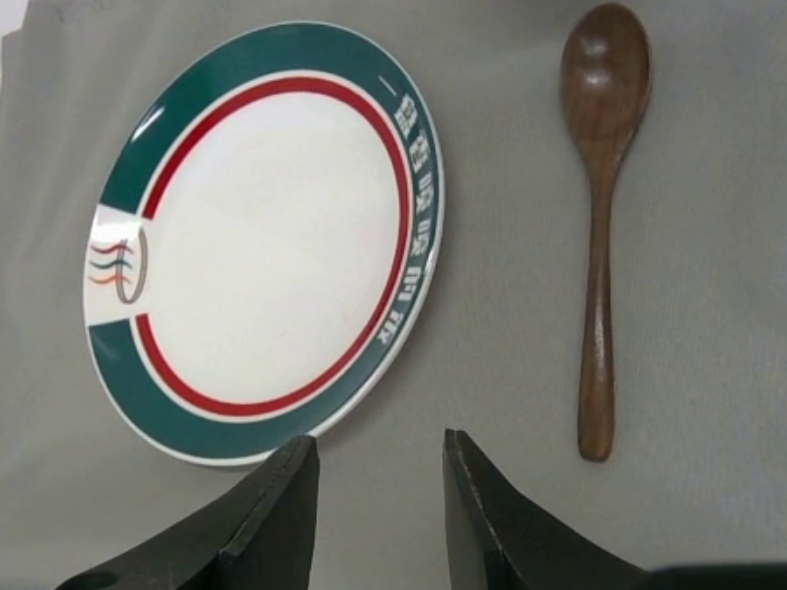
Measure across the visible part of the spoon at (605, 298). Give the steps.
Actual span ≈ 16.1 cm
Edge pixels: (605, 4), (605, 459)
Span in pixels = 459 − 4 = 455 px
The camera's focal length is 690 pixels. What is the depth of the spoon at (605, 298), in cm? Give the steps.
Depth = focal length × actual span ÷ span in pixels = 690 × 16.1 ÷ 455 = 24.4 cm
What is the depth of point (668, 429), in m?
0.23
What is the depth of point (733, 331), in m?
0.22
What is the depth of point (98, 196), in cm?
38.2
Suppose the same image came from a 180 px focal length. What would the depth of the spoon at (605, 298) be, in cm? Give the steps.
Depth = focal length × actual span ÷ span in pixels = 180 × 16.1 ÷ 455 = 6.4 cm
